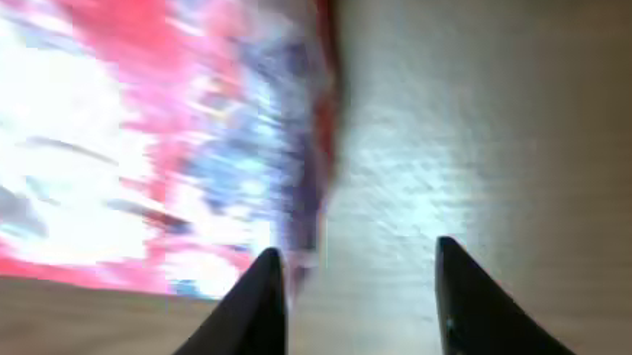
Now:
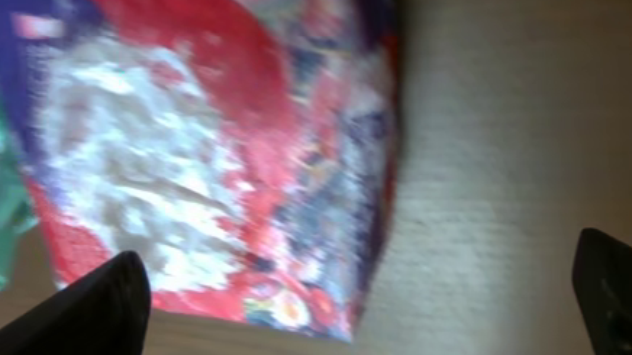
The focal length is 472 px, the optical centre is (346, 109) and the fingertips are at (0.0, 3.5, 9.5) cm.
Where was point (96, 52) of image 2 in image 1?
out of view
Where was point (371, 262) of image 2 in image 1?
[310, 219]
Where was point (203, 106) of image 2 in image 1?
[78, 46]
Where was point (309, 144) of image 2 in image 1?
[209, 83]
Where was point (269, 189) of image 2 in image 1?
[172, 141]
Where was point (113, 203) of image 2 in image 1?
out of view
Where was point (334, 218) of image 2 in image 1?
[252, 170]
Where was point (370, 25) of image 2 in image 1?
out of view
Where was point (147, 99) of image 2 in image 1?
[9, 41]
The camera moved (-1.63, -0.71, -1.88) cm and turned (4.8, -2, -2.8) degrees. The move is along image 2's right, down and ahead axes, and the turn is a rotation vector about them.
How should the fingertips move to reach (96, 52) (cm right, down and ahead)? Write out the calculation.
Match in image 1: out of view, so can't triangulate
Depth by eye ≈ 12.0 cm
Right of the camera = (x - centre x) × depth / focal length = (96 - 346) × 12.0 / 472 = -6.4 cm
Down from the camera = (y - centre y) × depth / focal length = (52 - 109) × 12.0 / 472 = -1.4 cm
Offset = (right, down, depth) - fingertips = (-6.4, -1.4, 12.0) - (0.0, 3.5, 9.5) = (-6.4, -4.9, 2.5) cm
Is that point where the fingertips would close? no
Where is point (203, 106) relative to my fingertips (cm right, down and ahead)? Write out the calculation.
Match in image 1: (78, 46)
Lens distortion: small
Corrected for the turn = (78, 46) rotated by (-4.8, 2, 2.8) degrees = (104, 74)
Shift in x = 104 - 203 = -99 px
Pixels from centre = 104 - 346 = -242 px
Depth = (focal length × move right - pixels from centre × move ahead) / shift = (472 × (-1.63) - (-242) × (-1.88)) / (-99) = (-769.36 - 454.96) / (-99) = -1224.32 / (-99) = 12.4 cm
Right of the camera = (x - centre x) × depth / focal length = (203 - 346) × 12.4 / 472 = -3.8 cm
Down from the camera = (y - centre y) × depth / focal length = (106 - 109) × 12.4 / 472 = -0.1 cm
Offset = (right, down, depth) - fingertips = (-3.8, -0.1, 12.4) - (0.0, 3.5, 9.5) = (-3.8, -3.6, 2.9) cm
Is that point where the fingertips would close? no
